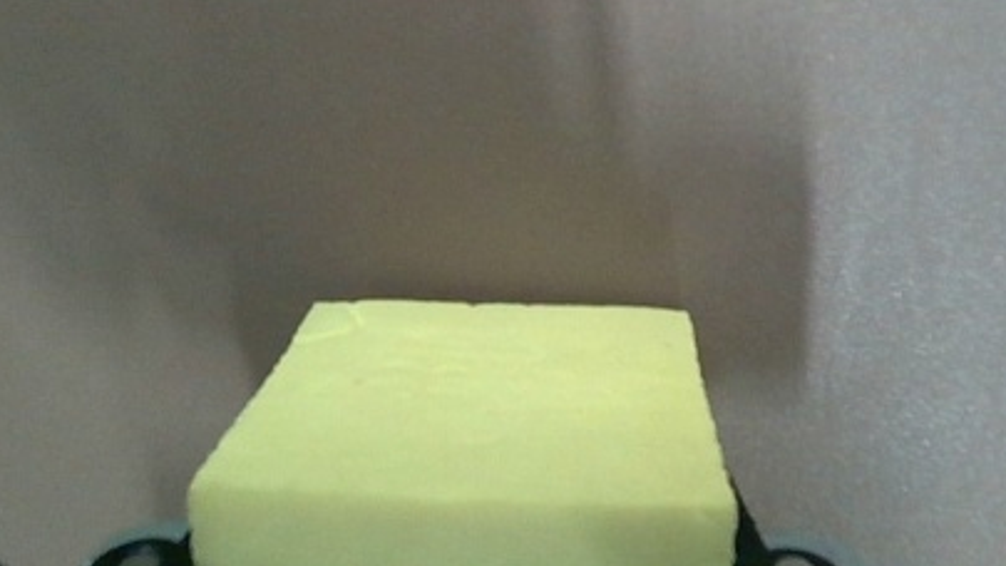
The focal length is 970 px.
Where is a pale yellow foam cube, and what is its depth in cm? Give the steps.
Pixel: (460, 517)
Edge pixels: (190, 513), (734, 513)
Size in the image = 734 − 190 = 544 px
Actual size ≈ 6.4 cm
Depth = focal length × actual size / size in the image = 970 × 6.4 / 544 = 11.4 cm
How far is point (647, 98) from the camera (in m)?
0.158
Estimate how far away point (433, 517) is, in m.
0.111
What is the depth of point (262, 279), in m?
0.171
